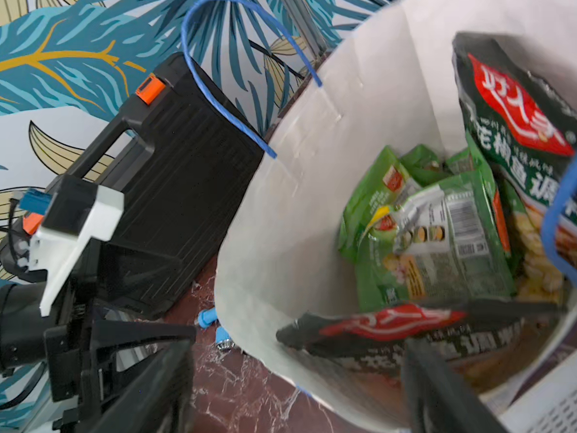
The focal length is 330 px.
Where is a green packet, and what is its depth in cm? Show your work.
Location: (432, 253)
Endpoints: (358, 247), (497, 233)
Size in the image = √((497 − 358)² + (247 − 233)²) = 140 px
True size ≈ 14.0 cm
Depth = focal length × true size ÷ size in the image = 330 × 14.0 ÷ 140 = 33.0 cm
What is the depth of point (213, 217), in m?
0.592
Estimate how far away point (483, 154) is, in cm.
33.6
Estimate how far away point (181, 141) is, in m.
0.503
